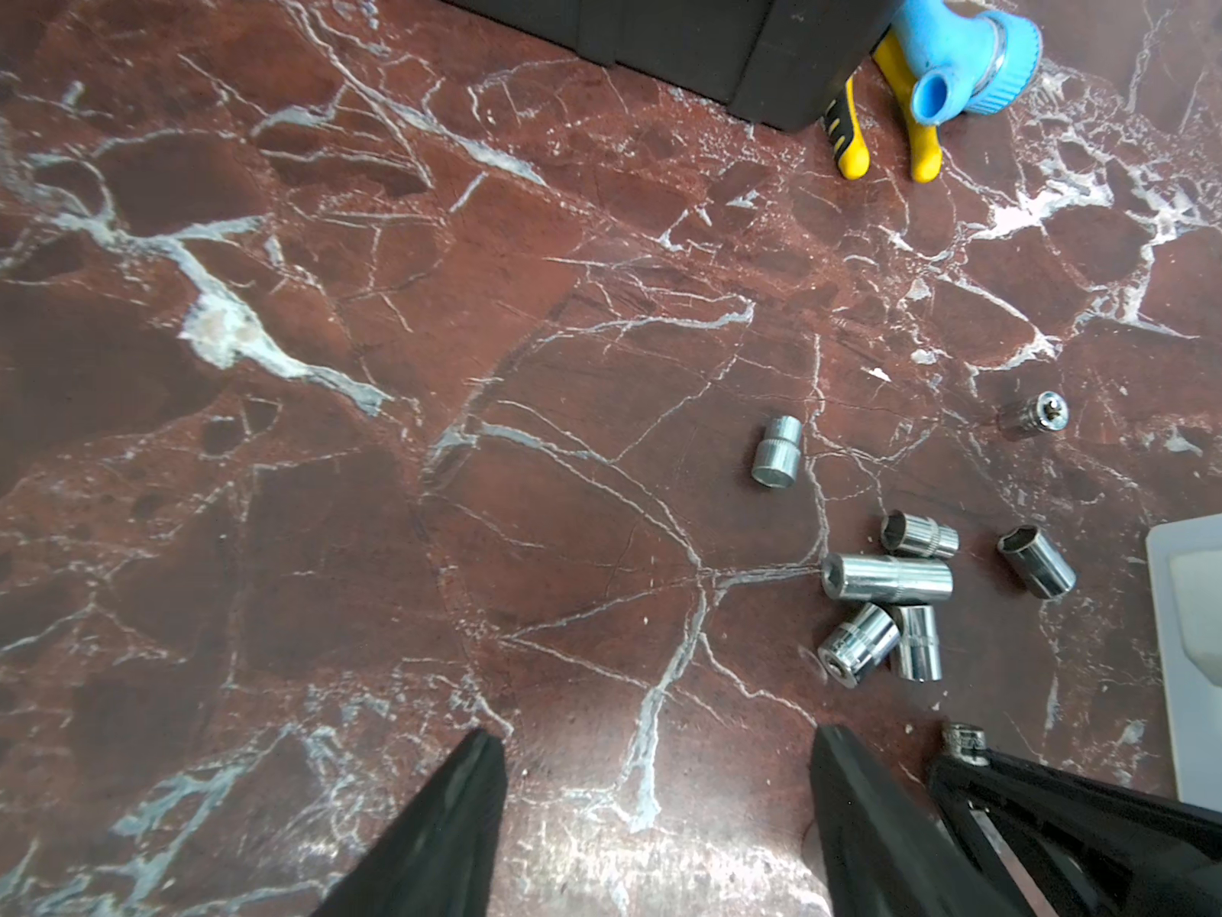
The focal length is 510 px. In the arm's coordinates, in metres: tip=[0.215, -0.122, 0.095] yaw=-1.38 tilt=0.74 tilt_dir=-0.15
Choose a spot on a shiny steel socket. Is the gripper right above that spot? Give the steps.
Shiny steel socket: at (1027, 549)
Going straight down, the gripper lands at: (582, 671)
Error right in the picture ≈ 0.181 m
Error up in the picture ≈ 0.039 m
Picture right, in the arm's axes = (cos(yaw), sin(yaw)) = (cos(-1.38), sin(-1.38)) = (0.190, -0.982)
Picture up, in the arm's axes = (-sin(yaw), cos(yaw)) = (0.982, 0.190)
Move = error right · picture right + error up · picture up = 0.181 · (0.190, -0.982) + 0.039 · (0.982, 0.190) = (0.073, -0.170) m
Goal = tip + move = (0.215, -0.122) + (0.073, -0.170) = (0.288, -0.292) m
Length of the move = √(0.073² + (-0.170)²) = 0.185 m
Lined up (within 0.02 m)? 0.185 ≥ 0.02, so no
